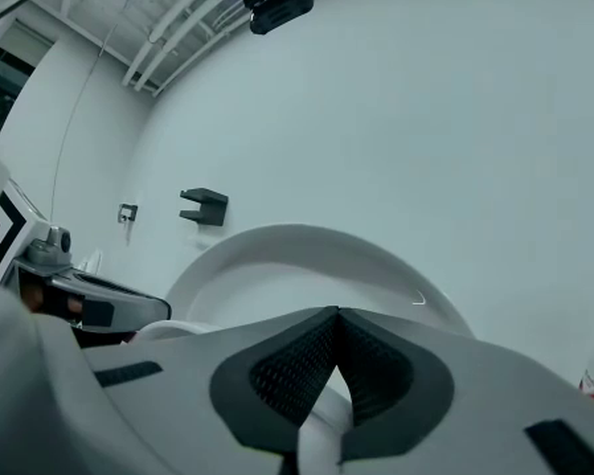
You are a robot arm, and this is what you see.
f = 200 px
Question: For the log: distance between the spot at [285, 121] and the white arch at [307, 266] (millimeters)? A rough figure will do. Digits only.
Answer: 550

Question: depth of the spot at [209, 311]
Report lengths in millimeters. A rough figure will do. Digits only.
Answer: 229

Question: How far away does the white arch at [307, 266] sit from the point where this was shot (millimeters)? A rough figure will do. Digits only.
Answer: 189

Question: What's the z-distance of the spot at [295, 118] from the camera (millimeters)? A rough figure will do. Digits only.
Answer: 551

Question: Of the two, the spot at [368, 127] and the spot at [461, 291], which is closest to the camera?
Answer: spot at [461, 291]

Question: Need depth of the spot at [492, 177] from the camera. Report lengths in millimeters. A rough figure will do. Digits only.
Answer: 245

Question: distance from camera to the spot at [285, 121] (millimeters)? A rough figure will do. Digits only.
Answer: 573

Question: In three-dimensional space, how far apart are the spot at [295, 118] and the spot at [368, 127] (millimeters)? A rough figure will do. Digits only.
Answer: 248

